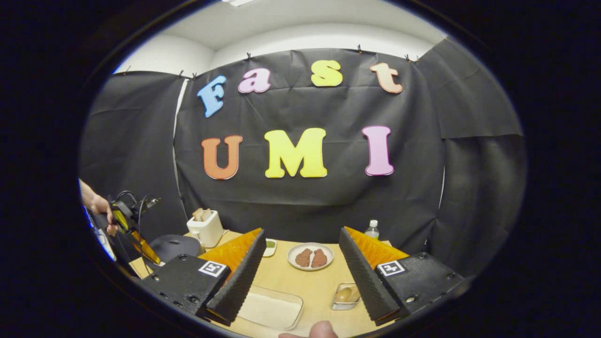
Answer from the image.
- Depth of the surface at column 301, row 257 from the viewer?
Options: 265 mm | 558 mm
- 558 mm
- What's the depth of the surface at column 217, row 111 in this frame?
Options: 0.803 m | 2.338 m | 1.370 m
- 0.803 m
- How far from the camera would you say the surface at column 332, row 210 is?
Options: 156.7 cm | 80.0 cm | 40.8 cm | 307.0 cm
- 80.0 cm
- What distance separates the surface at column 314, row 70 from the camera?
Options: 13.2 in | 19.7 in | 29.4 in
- 29.4 in
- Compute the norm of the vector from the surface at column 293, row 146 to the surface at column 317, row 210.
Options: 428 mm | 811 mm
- 428 mm
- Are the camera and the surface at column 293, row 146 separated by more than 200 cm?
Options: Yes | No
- No
